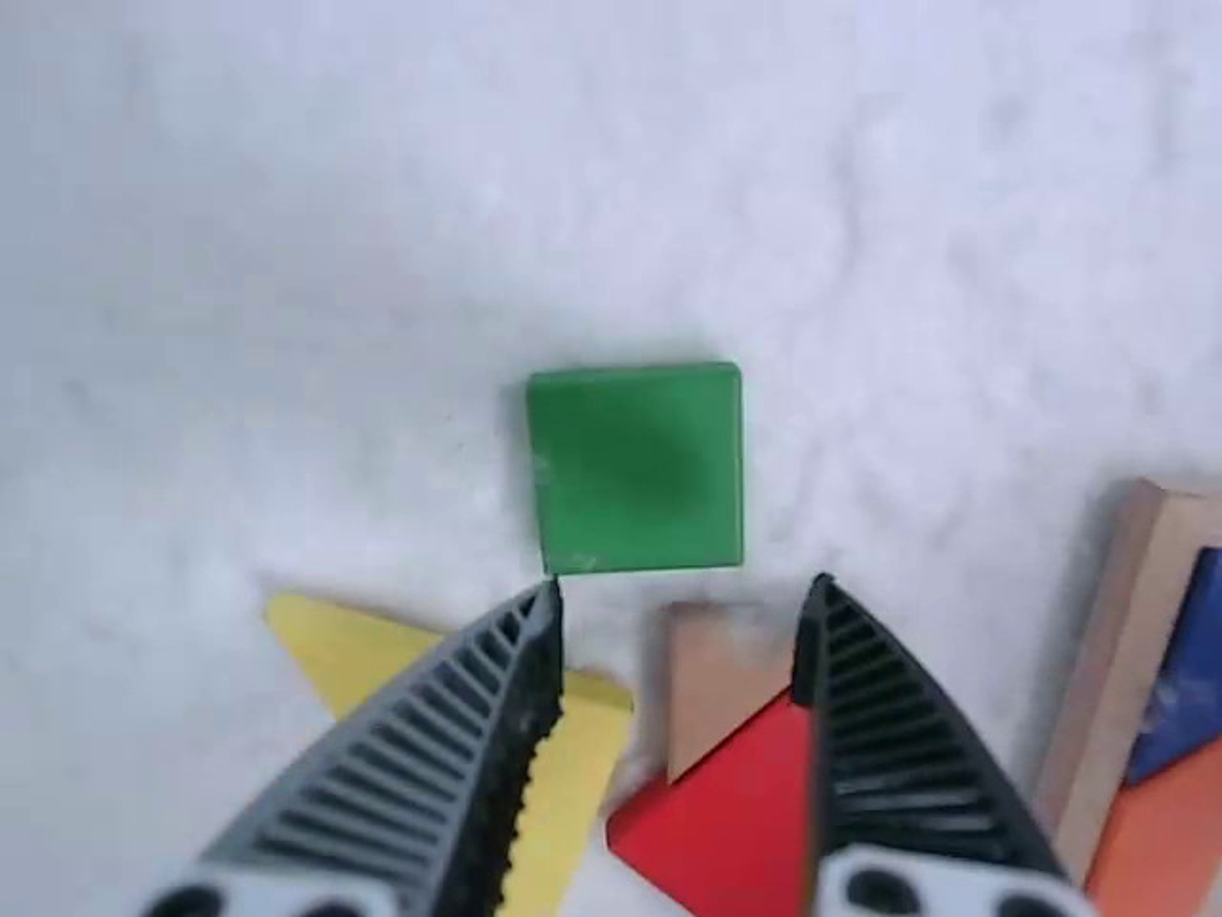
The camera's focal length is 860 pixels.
**Tell me the width of the green square in the real world.**
3.6 centimeters.

**What's the as-the-crow-flies distance from the green square at column 634, row 470 to the table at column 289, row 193?**
7.3 centimeters.

